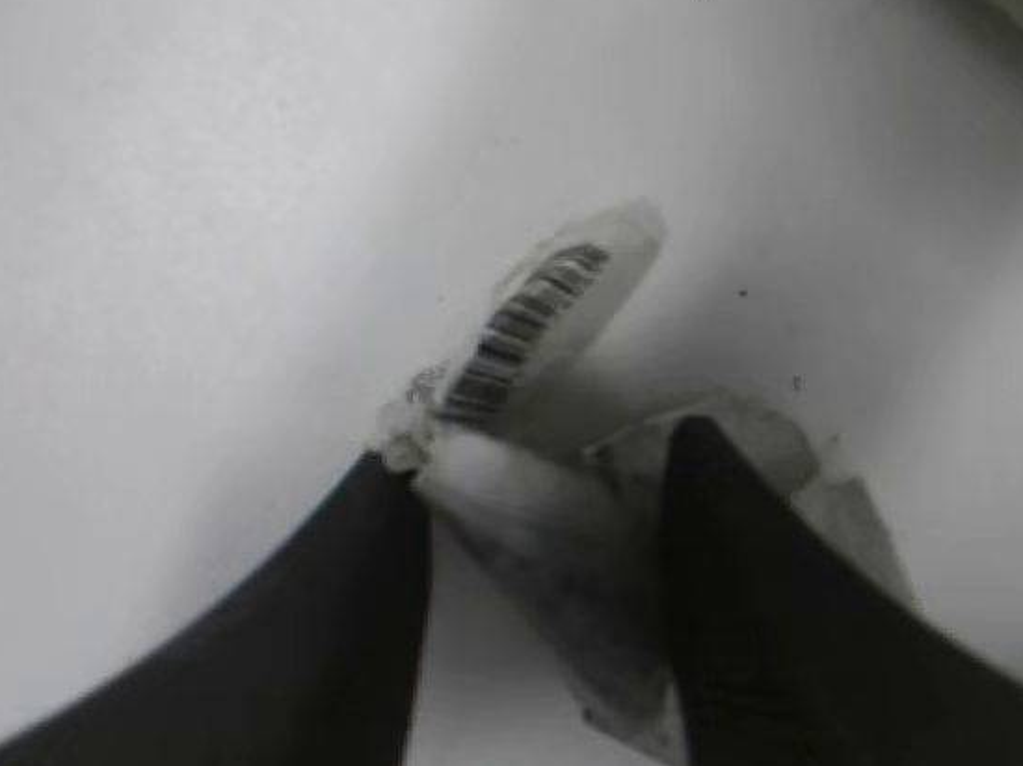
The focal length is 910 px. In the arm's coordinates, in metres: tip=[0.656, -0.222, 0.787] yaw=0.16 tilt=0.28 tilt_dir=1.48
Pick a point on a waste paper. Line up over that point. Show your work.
Waste paper: at (555, 316)
Spot straight below the gripper: (549, 501)
Gap right in the picture ≈ 0.000 m
Gap up in the picture ≈ 0.026 m
Picture right, in the arm's axes = (cos(yaw), sin(yaw)) = (cos(0.16), sin(0.16)) = (0.987, 0.159)
Picture up, in the arm's axes = (-sin(yaw), cos(yaw)) = (-0.159, 0.987)
Move = gap right × picture right + gap up × picture up = 0.000 × (0.987, 0.159) + 0.026 × (-0.159, 0.987) = (-0.004, 0.026) m
Target = tip + move = (0.656, -0.222) + (-0.004, 0.026) = (0.652, -0.196) m
Length of the move = √((-0.004)² + 0.026²) = 0.026 m
Lined up before moving (within 0.02 m)? 0.026 ≥ 0.02, so no
